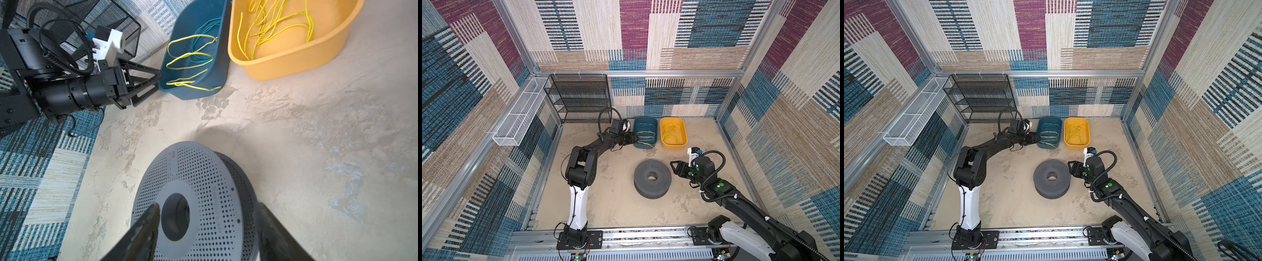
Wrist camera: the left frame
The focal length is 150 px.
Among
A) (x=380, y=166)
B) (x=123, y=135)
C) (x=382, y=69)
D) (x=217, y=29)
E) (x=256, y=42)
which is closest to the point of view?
(x=380, y=166)

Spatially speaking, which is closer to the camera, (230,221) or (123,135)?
(230,221)

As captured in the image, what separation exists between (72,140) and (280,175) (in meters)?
0.81

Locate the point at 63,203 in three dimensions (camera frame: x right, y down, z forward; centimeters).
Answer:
(-57.9, 27.3, 59.4)

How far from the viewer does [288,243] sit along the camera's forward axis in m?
0.07

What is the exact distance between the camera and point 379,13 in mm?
202

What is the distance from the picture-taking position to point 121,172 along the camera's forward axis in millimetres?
441

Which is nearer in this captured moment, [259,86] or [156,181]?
[156,181]

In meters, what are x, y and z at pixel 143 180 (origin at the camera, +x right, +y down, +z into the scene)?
(-0.118, 0.083, 0.268)

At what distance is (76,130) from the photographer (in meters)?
0.65

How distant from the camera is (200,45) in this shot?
0.41 m

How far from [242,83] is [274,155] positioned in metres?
0.14

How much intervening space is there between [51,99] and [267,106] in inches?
14.06

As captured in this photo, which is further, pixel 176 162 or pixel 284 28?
pixel 284 28

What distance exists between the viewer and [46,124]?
578 millimetres

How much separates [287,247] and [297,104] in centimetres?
20.8

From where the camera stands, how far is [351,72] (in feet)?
0.66

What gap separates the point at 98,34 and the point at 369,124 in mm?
440

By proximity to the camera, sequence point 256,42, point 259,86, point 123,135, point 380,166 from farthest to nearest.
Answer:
point 123,135
point 256,42
point 259,86
point 380,166

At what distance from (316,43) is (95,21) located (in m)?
0.68

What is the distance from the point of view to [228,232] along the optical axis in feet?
0.53

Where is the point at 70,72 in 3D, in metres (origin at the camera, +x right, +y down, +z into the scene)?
(-0.237, -0.094, 0.251)

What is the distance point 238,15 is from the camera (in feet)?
0.89
